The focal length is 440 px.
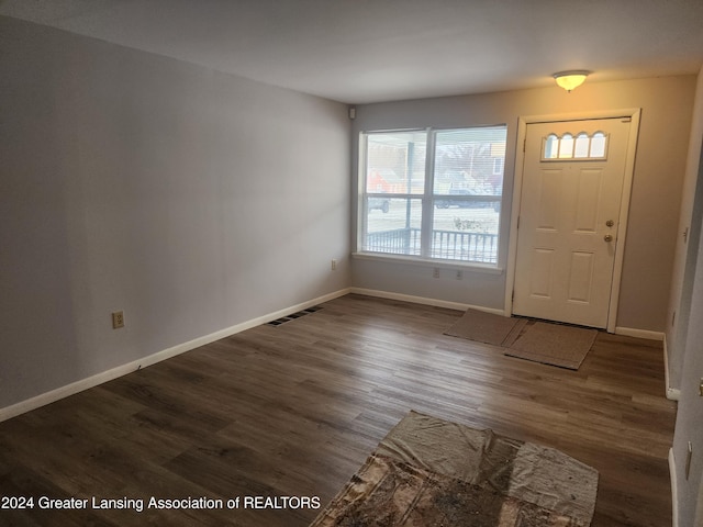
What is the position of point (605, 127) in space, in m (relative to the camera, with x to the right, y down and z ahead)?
(2.29, -1.22, 3.98)

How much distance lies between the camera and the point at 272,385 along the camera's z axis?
302 centimetres

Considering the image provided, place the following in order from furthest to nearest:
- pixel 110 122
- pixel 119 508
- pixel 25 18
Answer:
pixel 110 122, pixel 25 18, pixel 119 508

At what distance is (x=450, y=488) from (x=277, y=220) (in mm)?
3079

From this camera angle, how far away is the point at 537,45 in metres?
2.85

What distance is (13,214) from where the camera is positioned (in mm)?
2520

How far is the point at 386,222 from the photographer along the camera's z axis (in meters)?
5.41

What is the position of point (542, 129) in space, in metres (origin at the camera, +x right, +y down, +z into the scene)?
(1.83, -1.29, 4.25)

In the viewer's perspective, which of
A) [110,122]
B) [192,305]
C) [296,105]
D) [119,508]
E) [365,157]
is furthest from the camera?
[365,157]

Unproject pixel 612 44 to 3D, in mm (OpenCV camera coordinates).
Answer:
(1657, -1392, 2812)

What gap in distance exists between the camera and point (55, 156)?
268 centimetres

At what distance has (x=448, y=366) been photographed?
3.40 m

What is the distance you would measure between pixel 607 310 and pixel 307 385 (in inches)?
117

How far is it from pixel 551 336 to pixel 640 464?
6.27ft

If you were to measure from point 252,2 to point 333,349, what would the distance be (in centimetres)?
254

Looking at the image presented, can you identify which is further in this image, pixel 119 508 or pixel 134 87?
pixel 134 87

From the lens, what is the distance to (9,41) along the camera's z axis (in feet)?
7.97

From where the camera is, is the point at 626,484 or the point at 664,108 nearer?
the point at 626,484

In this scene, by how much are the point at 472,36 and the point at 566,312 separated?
288 cm

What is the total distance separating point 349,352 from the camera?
143 inches

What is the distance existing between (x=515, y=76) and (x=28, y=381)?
164 inches

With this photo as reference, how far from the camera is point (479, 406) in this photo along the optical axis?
9.10 feet

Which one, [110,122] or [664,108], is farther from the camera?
[664,108]
